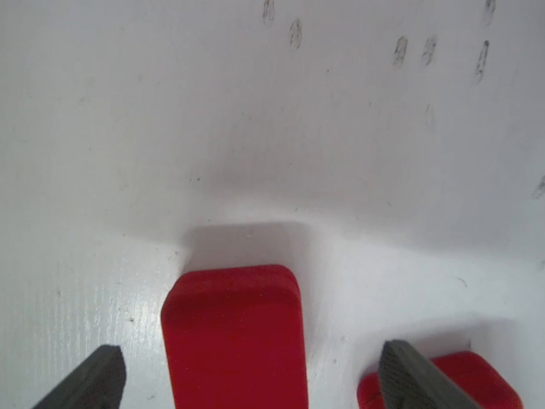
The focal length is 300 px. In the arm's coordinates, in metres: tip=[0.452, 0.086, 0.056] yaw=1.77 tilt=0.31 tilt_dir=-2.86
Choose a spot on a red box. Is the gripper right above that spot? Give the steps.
Red box: pixel (234, 349)
Spot straight below the gripper: (234, 320)
Gap right in the image ≈ 0.000 m
Gap up in the image ≈ -0.011 m
Image right, in the arm's axes = (cos(yaw), sin(yaw)) = (cos(1.77), sin(1.77)) = (-0.198, 0.980)
Image up, in the arm's axes = (-sin(yaw), cos(yaw)) = (-0.980, -0.198)
Move = gap right × image right + gap up × image up = 0.000 × (-0.198, 0.980) + (-0.011) × (-0.980, -0.198) = (0.011, 0.002) m
Goal = tip + move = (0.452, 0.086) + (0.011, 0.002) = (0.463, 0.088) m
Length of the move = √(0.011² + 0.002²) = 0.011 m
Lined up (within 0.02 m)? 0.011 < 0.02, so yes
